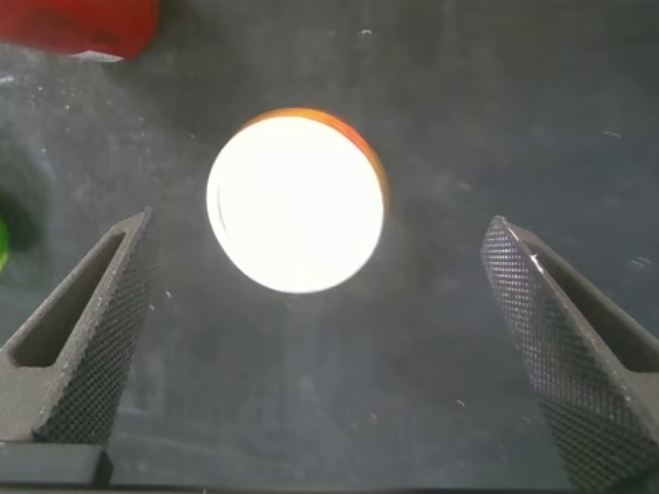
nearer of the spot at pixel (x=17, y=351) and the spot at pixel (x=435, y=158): The spot at pixel (x=17, y=351)
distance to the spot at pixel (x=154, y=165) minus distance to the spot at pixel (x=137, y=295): 14 centimetres
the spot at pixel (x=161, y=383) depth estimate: 28 centimetres
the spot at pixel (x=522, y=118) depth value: 22 centimetres
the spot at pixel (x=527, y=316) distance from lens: 11 centimetres
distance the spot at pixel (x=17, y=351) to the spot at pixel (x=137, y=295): 3 centimetres
